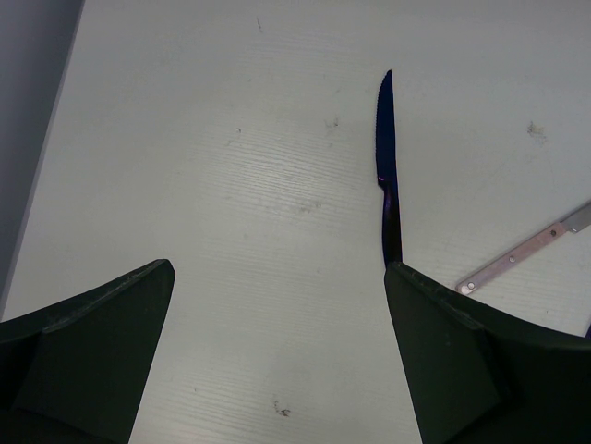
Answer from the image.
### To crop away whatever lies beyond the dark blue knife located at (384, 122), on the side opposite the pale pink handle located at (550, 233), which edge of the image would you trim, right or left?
left

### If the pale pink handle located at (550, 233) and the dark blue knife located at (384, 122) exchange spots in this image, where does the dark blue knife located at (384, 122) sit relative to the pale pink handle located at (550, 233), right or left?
right

